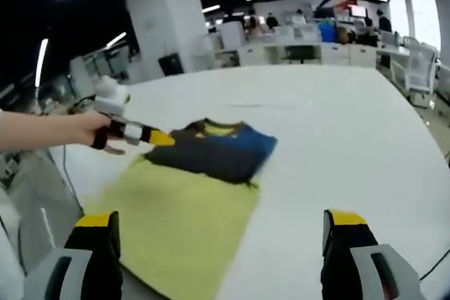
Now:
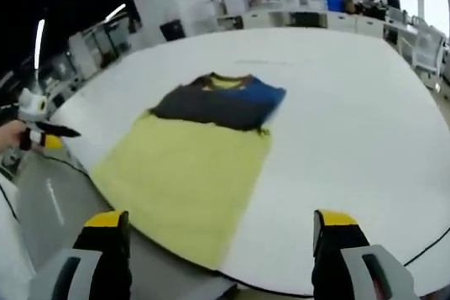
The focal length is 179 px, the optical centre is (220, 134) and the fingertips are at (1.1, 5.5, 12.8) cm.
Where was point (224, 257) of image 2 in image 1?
out of view
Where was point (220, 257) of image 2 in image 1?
out of view
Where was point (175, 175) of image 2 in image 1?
[166, 224]
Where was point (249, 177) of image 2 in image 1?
[237, 231]
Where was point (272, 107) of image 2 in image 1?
[262, 158]
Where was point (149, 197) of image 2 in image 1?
[140, 241]
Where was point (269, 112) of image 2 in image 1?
[259, 163]
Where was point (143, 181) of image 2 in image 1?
[135, 227]
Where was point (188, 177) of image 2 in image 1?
[178, 228]
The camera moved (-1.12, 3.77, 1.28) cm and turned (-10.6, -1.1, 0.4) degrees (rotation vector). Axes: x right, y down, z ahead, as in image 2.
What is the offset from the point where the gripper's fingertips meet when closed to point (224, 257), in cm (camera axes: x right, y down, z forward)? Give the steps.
In image 1: out of view, so can't triangulate
Depth by eye ≈ 17.9 cm
Right of the camera ≈ 0.5 cm
Down from the camera ≈ 14.9 cm
Offset = (right, down, depth) - fingertips = (0.5, 14.9, 17.9) - (1.1, 5.5, 12.8) = (-0.6, 9.4, 5.1) cm
Between the fingers? no
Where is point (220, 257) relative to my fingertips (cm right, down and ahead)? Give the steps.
In image 1: out of view, so can't triangulate
Depth by eye ≈ 17.8 cm
Right of the camera ≈ -0.1 cm
Down from the camera ≈ 14.8 cm
Offset = (right, down, depth) - fingertips = (-0.1, 14.8, 17.8) - (1.1, 5.5, 12.8) = (-1.2, 9.3, 5.0) cm
Between the fingers? no
